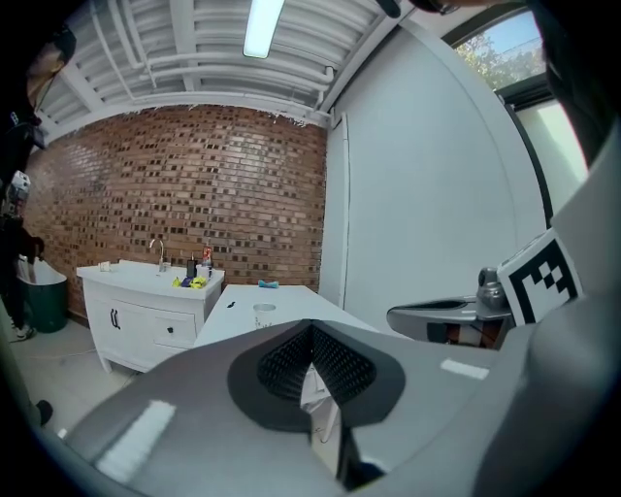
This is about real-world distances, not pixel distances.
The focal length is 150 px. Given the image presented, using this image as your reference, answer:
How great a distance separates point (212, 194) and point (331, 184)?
1.040m

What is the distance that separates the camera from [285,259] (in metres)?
1.250

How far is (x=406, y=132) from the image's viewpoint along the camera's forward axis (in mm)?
565

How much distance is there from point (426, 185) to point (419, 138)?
0.842ft

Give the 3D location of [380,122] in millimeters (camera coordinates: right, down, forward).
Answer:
(457, -805, 722)

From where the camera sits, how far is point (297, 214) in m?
1.294

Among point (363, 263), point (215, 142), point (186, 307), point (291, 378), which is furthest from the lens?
point (215, 142)

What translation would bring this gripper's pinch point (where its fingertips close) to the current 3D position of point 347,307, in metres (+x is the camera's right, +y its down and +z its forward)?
(0.247, 0.356, 0.822)

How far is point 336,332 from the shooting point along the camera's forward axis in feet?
0.286

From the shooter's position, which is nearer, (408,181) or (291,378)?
(291,378)

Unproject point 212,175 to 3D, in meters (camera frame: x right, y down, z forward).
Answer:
(-0.821, -0.607, 1.031)

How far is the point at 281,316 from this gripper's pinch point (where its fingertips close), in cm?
52.8

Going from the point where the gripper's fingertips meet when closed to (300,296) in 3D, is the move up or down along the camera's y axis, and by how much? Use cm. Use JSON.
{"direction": "down", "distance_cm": 25.3}

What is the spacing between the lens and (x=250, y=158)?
3.754 feet

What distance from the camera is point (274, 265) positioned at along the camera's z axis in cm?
121.2

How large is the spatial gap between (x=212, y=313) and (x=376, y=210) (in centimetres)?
94.8

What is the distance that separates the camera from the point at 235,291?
2.678 feet

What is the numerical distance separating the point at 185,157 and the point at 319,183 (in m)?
1.277

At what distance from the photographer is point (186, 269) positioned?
2.889ft

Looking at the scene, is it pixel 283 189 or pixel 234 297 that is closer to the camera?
pixel 234 297

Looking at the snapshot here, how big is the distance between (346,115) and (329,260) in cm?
137.8

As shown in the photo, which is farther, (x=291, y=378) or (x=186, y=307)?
(x=186, y=307)

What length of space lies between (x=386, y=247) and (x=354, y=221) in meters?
0.321

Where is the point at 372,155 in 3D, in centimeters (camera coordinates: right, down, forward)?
(39.9, -58.8, 81.3)

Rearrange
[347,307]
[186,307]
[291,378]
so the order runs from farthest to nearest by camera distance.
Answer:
[347,307] → [186,307] → [291,378]

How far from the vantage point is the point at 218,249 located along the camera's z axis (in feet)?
3.464

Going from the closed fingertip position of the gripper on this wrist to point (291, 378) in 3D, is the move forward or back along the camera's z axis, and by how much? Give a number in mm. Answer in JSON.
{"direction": "back", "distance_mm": 35}
